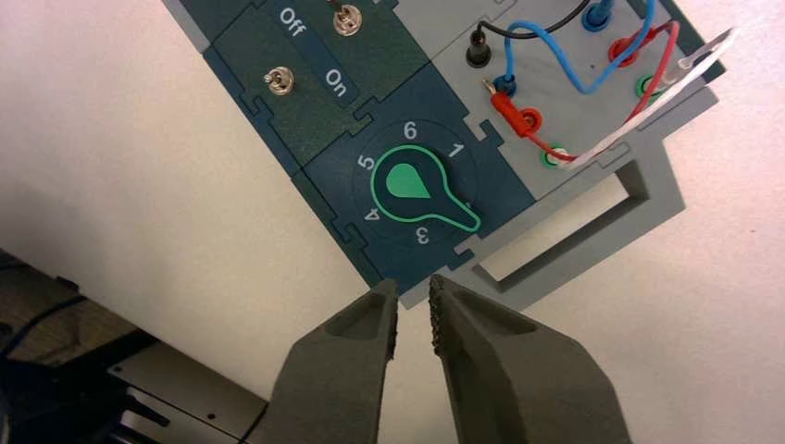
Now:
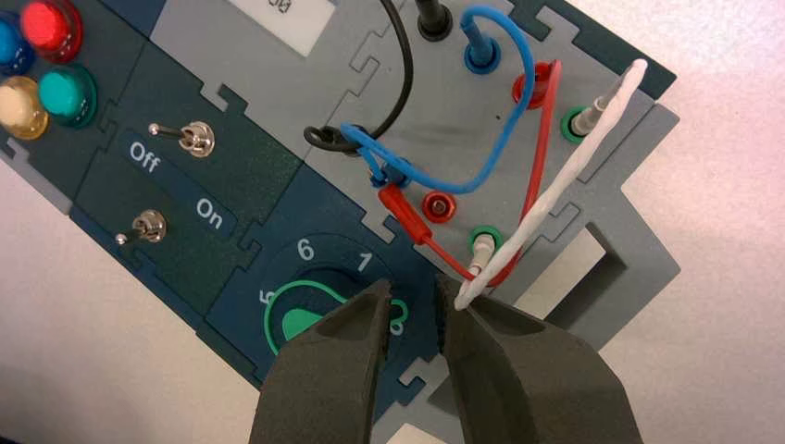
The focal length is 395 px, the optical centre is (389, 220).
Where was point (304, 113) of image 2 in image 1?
[444, 23]
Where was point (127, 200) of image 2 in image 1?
[263, 54]
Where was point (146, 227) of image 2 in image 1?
[279, 80]
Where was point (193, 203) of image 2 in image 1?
[324, 70]
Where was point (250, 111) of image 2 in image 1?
[398, 9]
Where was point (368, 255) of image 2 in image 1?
[460, 146]
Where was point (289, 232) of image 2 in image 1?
[400, 113]
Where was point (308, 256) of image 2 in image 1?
[411, 136]
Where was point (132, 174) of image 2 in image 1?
[276, 33]
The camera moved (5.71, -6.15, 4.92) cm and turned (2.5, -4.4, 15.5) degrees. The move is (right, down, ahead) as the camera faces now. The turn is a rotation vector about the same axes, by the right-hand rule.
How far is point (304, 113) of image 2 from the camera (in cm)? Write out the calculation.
Same point in image 1: (444, 23)
Lens distortion: small
Without the rotation = (444, 23) rotated by (-2.5, 4.4, -15.5) degrees = (421, 31)
Shift in x = 421 - 304 = 117 px
Pixels from centre = 421 - 389 = 32 px
Depth = (focal length * move right - pixels from centre * move ahead) / shift = (395 * 5.71 - 32 * 4.92) / 117 = (2255.45 - 157.44) / 117 = 2098.01 / 117 = 17.9 cm
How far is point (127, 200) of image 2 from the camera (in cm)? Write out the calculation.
Same point in image 1: (263, 54)
Lens distortion: small
Without the rotation = (263, 54) rotated by (-2.5, 4.4, -15.5) degrees = (261, 111)
Shift in x = 261 - 127 = 134 px
Pixels from centre = 261 - 389 = -128 px
Depth = (focal length * move right - pixels from centre * move ahead) / shift = (395 * 5.71 - (-128) * 4.92) / 134 = (2255.45 - (-629.76)) / 134 = 2885.21 / 134 = 21.5 cm
